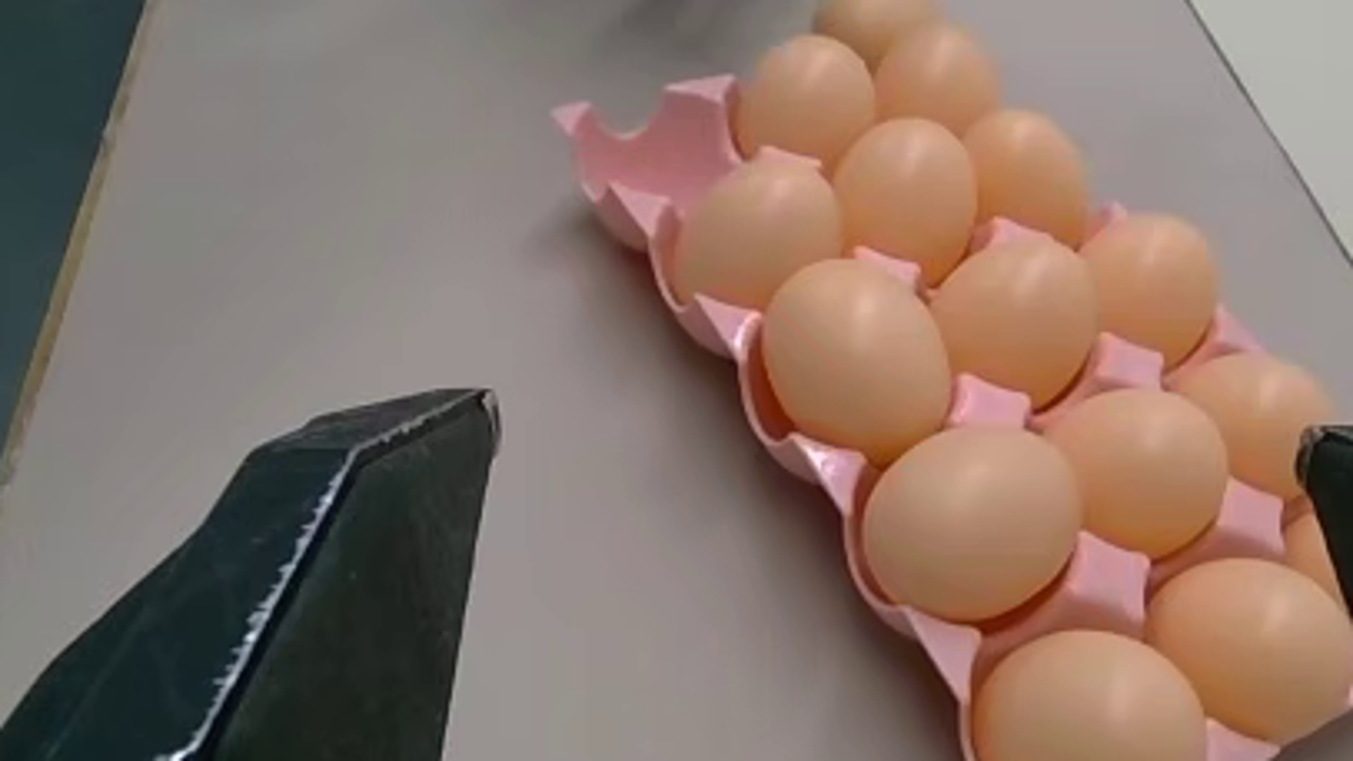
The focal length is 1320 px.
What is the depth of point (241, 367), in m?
0.30
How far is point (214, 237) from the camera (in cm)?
32.2
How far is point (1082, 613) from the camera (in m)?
0.28
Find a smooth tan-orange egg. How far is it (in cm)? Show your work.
Location: (1258, 639)
Opposite edges: (1198, 567), (1324, 722)
Apparent size = √((1324 - 1198)² + (722 - 567)²) = 200 px
Actual size ≈ 4.0 cm
Distance from the camera = focal length · actual size / apparent size = 1320 · 4.0 / 200 = 26.4 cm
